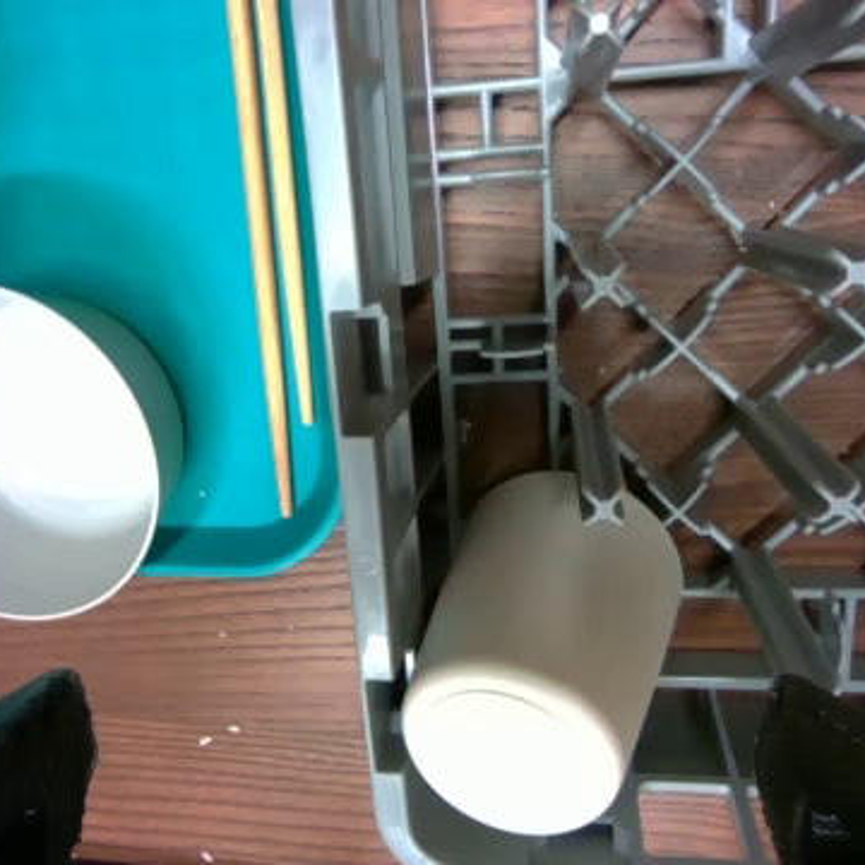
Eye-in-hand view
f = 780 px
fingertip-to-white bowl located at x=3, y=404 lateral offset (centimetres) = left: 16.4
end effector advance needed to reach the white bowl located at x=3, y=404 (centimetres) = 20.6
